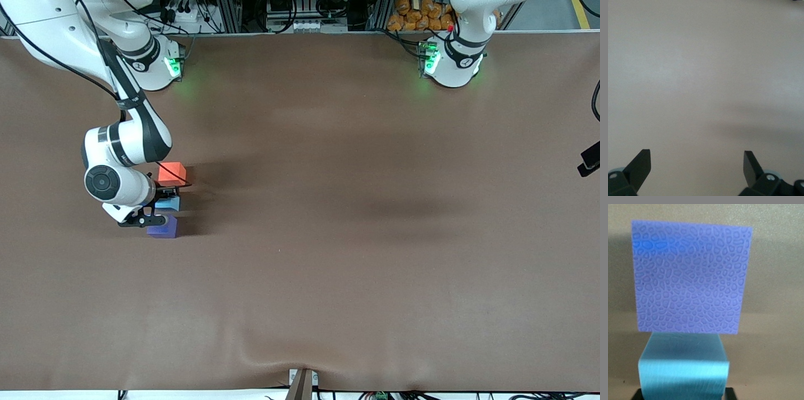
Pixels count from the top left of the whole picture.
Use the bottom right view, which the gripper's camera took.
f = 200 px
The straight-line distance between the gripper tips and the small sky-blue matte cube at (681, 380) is 4.3 centimeters.
